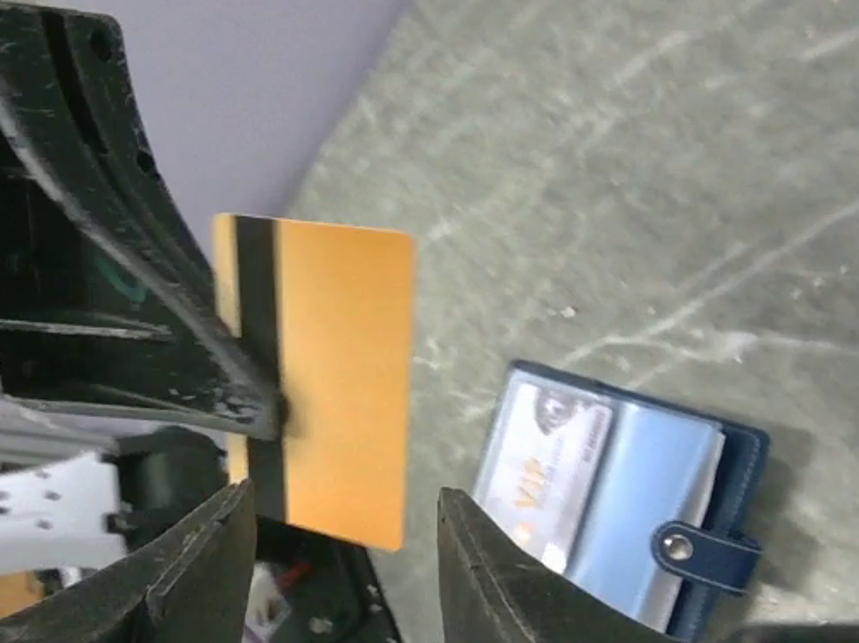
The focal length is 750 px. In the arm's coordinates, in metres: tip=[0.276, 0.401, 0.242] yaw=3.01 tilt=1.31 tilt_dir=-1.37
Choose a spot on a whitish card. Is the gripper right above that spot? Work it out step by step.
Whitish card: at (547, 453)
Spot straight below the gripper: (818, 560)
Offset right in the image ≈ -0.111 m
Offset up in the image ≈ 0.059 m
Image right, in the arm's axes = (cos(yaw), sin(yaw)) = (cos(3.01), sin(3.01)) = (-0.991, 0.131)
Image up, in the arm's axes = (-sin(yaw), cos(yaw)) = (-0.131, -0.991)
Move = offset right × image right + offset up × image up = -0.111 × (-0.991, 0.131) + 0.059 × (-0.131, -0.991) = (0.102, -0.073) m
Target = tip + move = (0.276, 0.401) + (0.102, -0.073) = (0.378, 0.328) m
Length of the move = √(0.102² + (-0.073)²) = 0.125 m
Lined up (within 0.02 m)? 0.125 ≥ 0.02, so no
